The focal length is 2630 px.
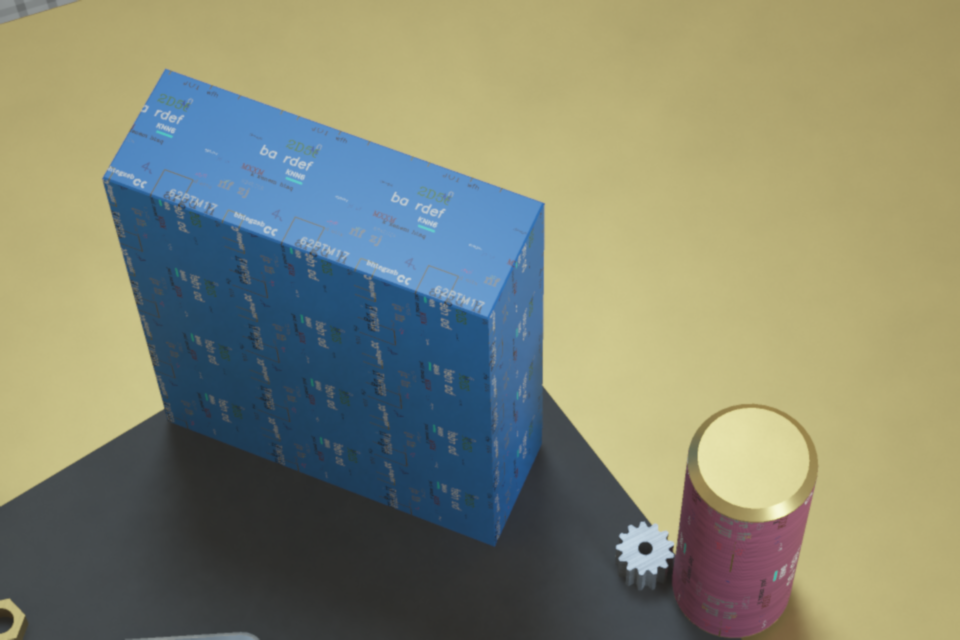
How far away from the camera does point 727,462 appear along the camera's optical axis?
1.06 m

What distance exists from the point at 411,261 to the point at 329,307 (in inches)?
2.05

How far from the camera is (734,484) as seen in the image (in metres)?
1.06

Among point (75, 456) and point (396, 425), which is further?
point (75, 456)

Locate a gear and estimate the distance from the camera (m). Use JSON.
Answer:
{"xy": [644, 556], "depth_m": 1.171}

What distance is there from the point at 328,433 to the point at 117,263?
6.72 inches

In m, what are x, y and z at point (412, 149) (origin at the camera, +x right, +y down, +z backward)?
(-0.033, -0.084, -1.296)

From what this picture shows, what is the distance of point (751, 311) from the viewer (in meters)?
1.25

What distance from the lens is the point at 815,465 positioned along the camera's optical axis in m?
1.07

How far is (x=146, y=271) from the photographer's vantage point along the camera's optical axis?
1.09 metres

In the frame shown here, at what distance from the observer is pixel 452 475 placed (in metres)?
1.14

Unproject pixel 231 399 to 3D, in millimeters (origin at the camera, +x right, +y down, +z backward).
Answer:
(-111, 35, -1173)

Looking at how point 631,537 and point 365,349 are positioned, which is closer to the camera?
point 365,349

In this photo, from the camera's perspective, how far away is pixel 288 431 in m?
1.18

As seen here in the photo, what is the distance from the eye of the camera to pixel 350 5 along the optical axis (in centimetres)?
133.8

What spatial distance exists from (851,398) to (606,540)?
0.14 m

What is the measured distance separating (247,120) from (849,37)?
1.302 ft

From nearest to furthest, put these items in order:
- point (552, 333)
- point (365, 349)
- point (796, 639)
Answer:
point (365, 349), point (796, 639), point (552, 333)
